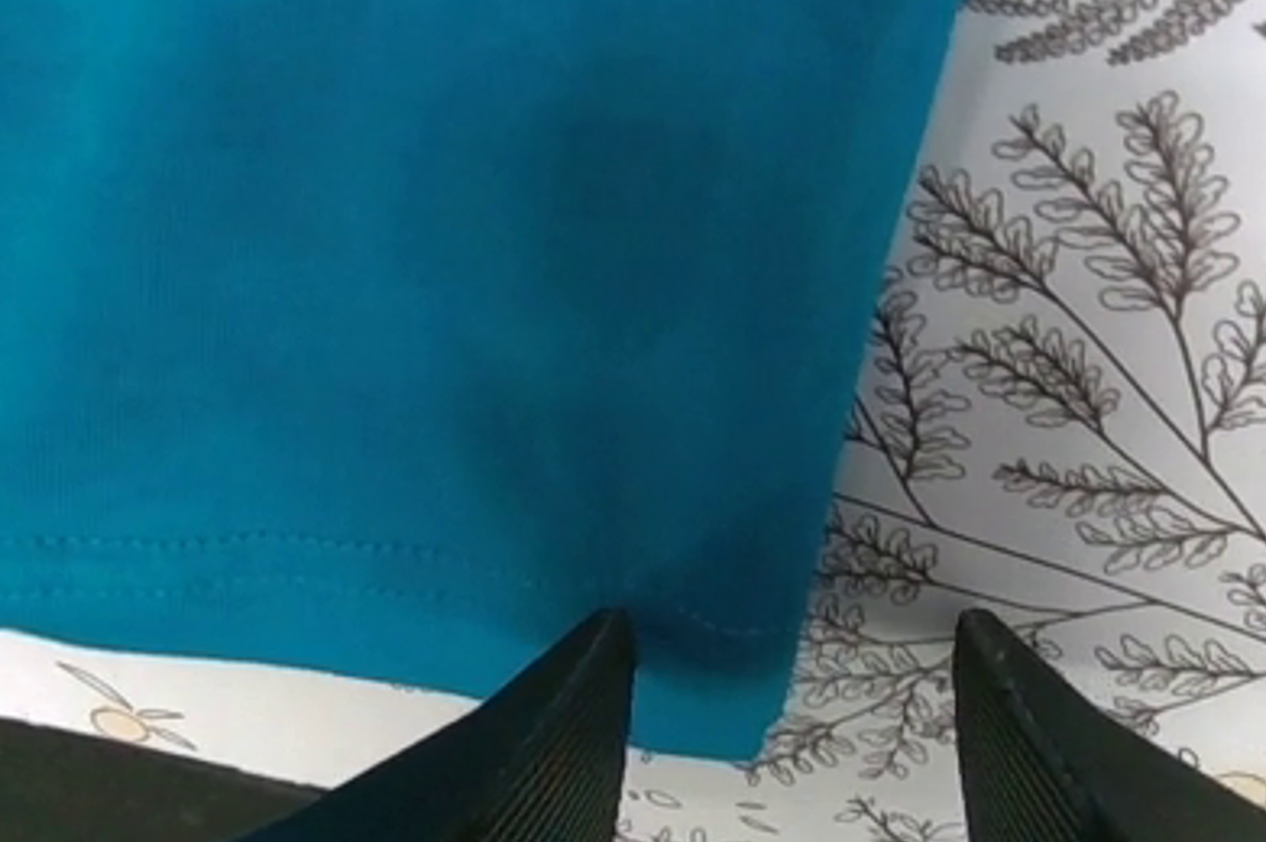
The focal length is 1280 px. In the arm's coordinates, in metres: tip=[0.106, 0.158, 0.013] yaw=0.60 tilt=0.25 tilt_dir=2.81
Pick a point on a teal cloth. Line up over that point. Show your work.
Teal cloth: at (341, 121)
Going straight down, the gripper lands at: (789, 641)
Gap right in the image ≈ -0.040 m
Gap up in the image ≈ 0.062 m
Image right, in the arm's axes = (cos(yaw), sin(yaw)) = (cos(0.60), sin(0.60)) = (0.825, 0.565)
Image up, in the arm's axes = (-sin(yaw), cos(yaw)) = (-0.565, 0.825)
Move = gap right × image right + gap up × image up = -0.040 × (0.825, 0.565) + 0.062 × (-0.565, 0.825) = (-0.068, 0.029) m
New position = tip + move = (0.106, 0.158) + (-0.068, 0.029) = (0.038, 0.187) m
Length of the move = √((-0.068)² + 0.029²) = 0.074 m
Already lined up (within 0.02 m)? 0.074 ≥ 0.02, so no
